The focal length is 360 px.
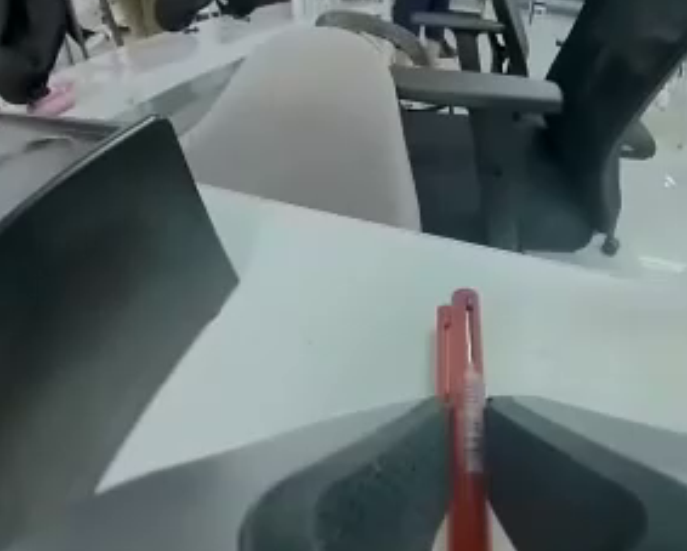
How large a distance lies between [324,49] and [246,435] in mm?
454

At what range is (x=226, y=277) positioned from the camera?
0.525 feet

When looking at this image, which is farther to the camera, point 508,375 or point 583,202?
point 583,202

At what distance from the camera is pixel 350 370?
135 mm

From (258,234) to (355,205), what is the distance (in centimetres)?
25.4

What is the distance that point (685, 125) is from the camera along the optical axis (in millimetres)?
1897

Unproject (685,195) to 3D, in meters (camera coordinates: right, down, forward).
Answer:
(1.847, -0.398, 1.397)

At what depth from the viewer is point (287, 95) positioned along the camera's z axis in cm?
48.2

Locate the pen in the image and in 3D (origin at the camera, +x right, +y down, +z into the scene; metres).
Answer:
(457, 355), at (0.036, 0.027, 0.117)

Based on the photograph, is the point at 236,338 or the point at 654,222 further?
the point at 654,222

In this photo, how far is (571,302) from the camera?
5.37 inches

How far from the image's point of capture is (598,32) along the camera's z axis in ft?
1.697

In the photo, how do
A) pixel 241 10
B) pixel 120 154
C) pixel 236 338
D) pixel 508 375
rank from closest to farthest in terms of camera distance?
pixel 120 154
pixel 508 375
pixel 236 338
pixel 241 10

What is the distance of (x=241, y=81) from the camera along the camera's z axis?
509 millimetres

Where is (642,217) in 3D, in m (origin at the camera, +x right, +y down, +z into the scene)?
(1.426, -0.251, 1.364)

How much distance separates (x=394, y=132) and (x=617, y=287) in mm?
309

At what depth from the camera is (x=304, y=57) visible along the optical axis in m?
0.446

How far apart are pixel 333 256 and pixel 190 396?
8.3 cm

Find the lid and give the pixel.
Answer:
(18, 336)
